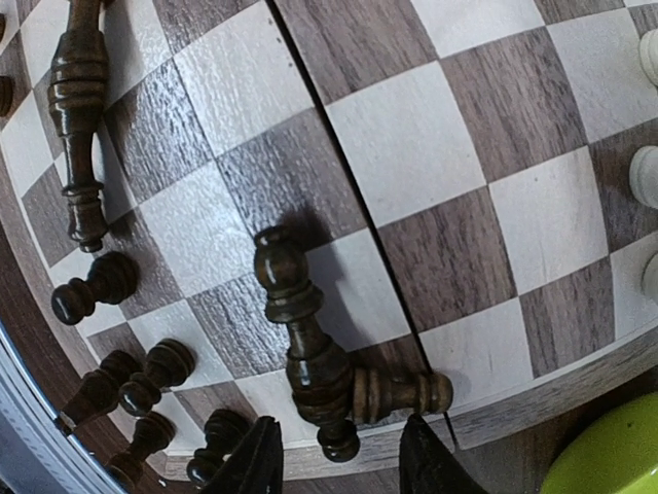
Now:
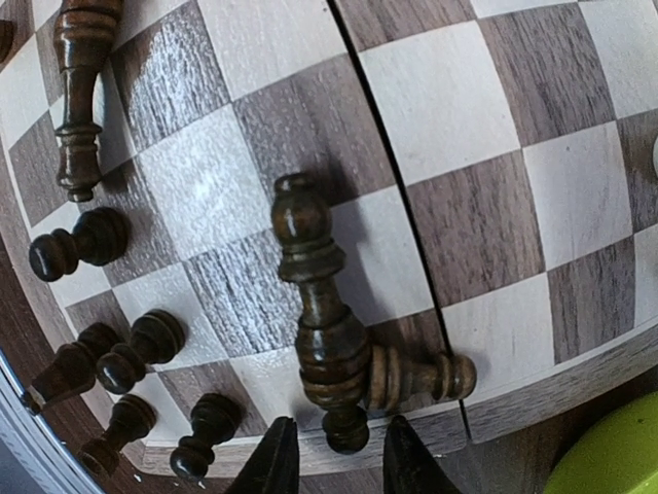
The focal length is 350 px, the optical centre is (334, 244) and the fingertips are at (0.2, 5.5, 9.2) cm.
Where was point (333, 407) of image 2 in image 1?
[323, 424]
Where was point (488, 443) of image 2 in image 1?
[478, 447]
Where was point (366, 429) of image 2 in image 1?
[356, 439]
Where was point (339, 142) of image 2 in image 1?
[313, 192]
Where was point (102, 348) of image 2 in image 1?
[122, 374]
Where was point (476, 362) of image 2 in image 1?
[453, 380]
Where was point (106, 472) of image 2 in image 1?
[132, 482]
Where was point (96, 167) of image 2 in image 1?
[102, 220]
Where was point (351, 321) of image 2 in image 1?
[332, 351]
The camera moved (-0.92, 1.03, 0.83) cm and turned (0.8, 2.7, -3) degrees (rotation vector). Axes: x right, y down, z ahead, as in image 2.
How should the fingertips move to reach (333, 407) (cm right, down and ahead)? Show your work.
In image 1: (323, 424)
Lens distortion: large, but it has little effect on this depth
With the camera's turn undone = (323, 424) rotated by (-0.8, -2.7, 3) degrees = (297, 430)
Disparity in x = 297 - 333 = -36 px
Pixels from centre = 297 - 334 = -37 px
Depth = (focal length · move right - pixels from centre · move ahead) / disparity = (350 · (-0.92) - (-37) · 0.83) / (-36) = (-322 - (-30.71)) / (-36) = -291.29 / (-36) = 8.1 cm
Right of the camera ≈ 0.0 cm
Down from the camera ≈ 4.1 cm
From the fingertips = (right, down, depth) - fingertips = (0.0, 4.1, 8.1) - (0.2, 5.5, 9.2) = (-0.2, -1.4, -1.1) cm
Between the fingers? maybe
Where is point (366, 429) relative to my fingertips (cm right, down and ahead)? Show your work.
In image 1: (356, 439)
Lens distortion: large, but it has little effect on this depth
With the camera's turn undone = (356, 439) rotated by (-0.8, -2.7, 3) degrees = (329, 446)
Disparity in x = 329 - 366 = -37 px
Pixels from centre = 329 - 334 = -5 px
Depth = (focal length · move right - pixels from centre · move ahead) / disparity = (350 · (-0.92) - (-5) · 0.83) / (-37) = (-322 - (-4.15)) / (-37) = -317.85 / (-37) = 8.6 cm
Right of the camera ≈ 0.9 cm
Down from the camera ≈ 5.0 cm
From the fingertips = (right, down, depth) - fingertips = (0.9, 5.0, 8.6) - (0.2, 5.5, 9.2) = (0.7, -0.5, -0.6) cm
Between the fingers? yes
